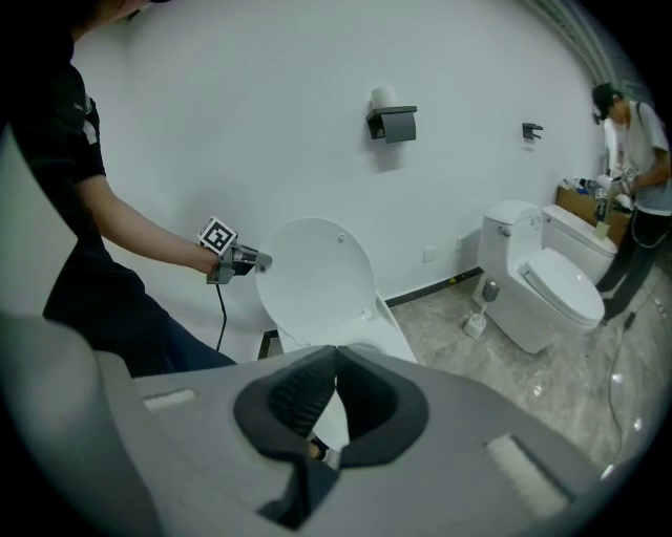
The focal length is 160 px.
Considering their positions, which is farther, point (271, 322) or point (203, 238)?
point (271, 322)

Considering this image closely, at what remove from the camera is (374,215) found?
73.6 cm

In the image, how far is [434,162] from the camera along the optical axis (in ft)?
1.994

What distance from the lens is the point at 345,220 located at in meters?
0.739

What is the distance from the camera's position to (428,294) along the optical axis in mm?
1075

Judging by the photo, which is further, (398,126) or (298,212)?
(298,212)

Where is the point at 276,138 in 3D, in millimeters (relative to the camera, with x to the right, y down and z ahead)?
(-241, -526, 514)

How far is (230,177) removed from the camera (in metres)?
0.568

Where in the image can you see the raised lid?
(315, 275)

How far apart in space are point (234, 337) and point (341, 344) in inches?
29.54

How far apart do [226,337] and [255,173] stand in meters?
0.889

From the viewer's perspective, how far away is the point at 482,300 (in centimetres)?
82.0

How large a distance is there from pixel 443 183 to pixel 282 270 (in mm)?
862

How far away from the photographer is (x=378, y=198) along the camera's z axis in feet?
2.279

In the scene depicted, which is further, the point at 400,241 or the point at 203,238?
the point at 400,241

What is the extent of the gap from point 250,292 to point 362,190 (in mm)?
855

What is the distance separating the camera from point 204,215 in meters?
0.633

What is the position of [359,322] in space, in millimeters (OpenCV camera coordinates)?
(84, 196, 554)
